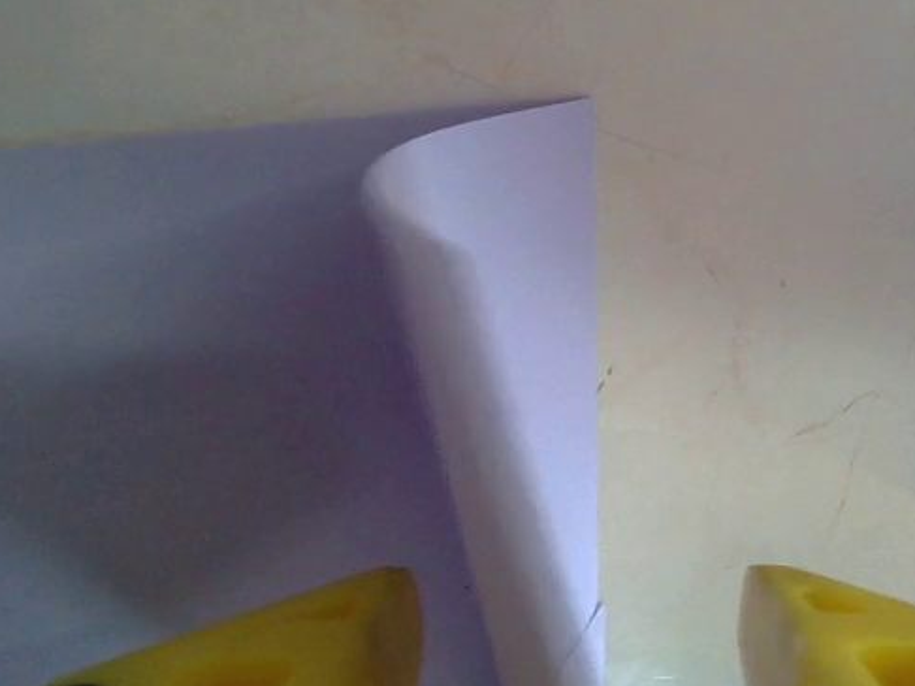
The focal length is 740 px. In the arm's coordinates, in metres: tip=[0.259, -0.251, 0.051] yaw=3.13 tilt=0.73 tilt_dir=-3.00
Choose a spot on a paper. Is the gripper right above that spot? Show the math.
Paper: pixel (501, 368)
Going straight down, the gripper lands at: (434, 493)
Offset right in the image: about 0.014 m
Offset up in the image: about 0.018 m
Image right, in the arm's axes = (cos(yaw), sin(yaw)) = (cos(3.13), sin(3.13)) = (-1.000, 0.012)
Image up, in the arm's axes = (-sin(yaw), cos(yaw)) = (-0.012, -1.000)
Move = offset right * image right + offset up * image up = 0.014 * (-1.000, 0.012) + 0.018 * (-0.012, -1.000) = (-0.014, -0.018) m
Goal = tip + move = (0.259, -0.251) + (-0.014, -0.018) = (0.245, -0.269) m
Distance to move = sqrt((-0.014)^2 + (-0.018)^2) = 0.023 m
Lined up (within 0.02 m)? 0.023 >= 0.02, so no
